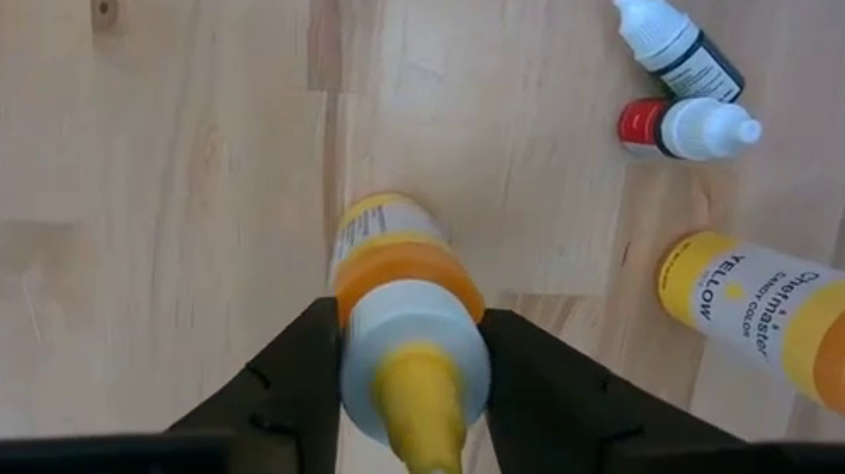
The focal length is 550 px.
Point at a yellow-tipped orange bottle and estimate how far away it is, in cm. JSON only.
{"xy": [813, 320], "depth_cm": 13.7}
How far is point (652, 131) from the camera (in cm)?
16.7
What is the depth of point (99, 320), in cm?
18.4
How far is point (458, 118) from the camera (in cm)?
18.0
